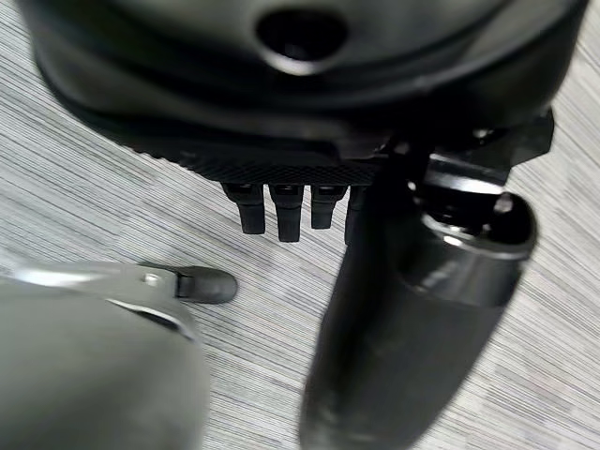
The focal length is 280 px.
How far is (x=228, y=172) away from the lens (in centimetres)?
8.5

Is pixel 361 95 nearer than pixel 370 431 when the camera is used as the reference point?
Yes

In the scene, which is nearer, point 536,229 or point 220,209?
point 536,229

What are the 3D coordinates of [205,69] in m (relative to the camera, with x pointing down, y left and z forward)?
(-0.028, 0.018, 0.049)

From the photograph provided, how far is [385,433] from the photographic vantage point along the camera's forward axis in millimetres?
73

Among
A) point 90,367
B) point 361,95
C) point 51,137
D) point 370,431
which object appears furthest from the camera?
point 51,137

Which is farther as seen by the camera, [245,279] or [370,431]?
[245,279]

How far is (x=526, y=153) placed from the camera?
6.3 centimetres

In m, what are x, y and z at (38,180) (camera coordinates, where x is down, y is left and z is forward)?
(-0.093, 0.460, 0.473)

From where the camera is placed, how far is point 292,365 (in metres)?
0.62

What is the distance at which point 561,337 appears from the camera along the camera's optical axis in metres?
0.91

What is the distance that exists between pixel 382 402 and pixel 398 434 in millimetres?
12

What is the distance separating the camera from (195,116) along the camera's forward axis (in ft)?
0.18

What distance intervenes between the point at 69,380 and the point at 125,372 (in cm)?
2.9

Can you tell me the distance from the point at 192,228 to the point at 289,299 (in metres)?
0.24

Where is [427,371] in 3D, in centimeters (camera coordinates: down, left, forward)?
(3.0, -2.5, 6.3)

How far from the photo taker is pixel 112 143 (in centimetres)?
49.9

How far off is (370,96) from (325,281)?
59.3cm

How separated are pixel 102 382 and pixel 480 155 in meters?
0.20

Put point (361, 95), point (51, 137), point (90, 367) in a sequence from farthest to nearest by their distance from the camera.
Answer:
point (51, 137) → point (90, 367) → point (361, 95)

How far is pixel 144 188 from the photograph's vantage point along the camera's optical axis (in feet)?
1.69

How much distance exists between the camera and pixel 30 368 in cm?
13.3

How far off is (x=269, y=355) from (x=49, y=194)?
0.49 m
